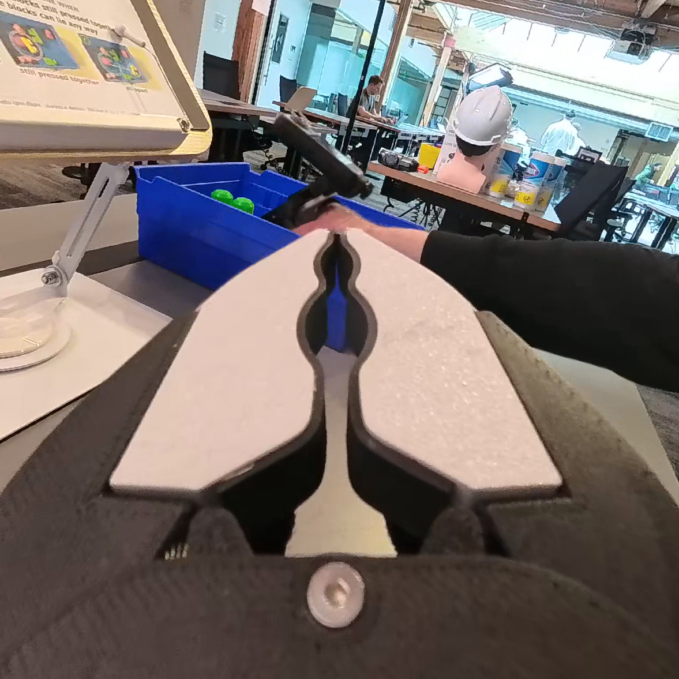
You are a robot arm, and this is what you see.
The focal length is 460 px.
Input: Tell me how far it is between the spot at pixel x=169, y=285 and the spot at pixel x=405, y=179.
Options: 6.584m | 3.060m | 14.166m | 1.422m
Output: 1.422m
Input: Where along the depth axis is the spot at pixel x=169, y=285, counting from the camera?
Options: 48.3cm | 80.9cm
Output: 48.3cm
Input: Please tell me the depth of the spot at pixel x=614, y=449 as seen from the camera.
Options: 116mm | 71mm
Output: 71mm
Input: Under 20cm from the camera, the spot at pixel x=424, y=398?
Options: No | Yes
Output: Yes
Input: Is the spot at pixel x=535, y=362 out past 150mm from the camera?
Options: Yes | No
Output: No
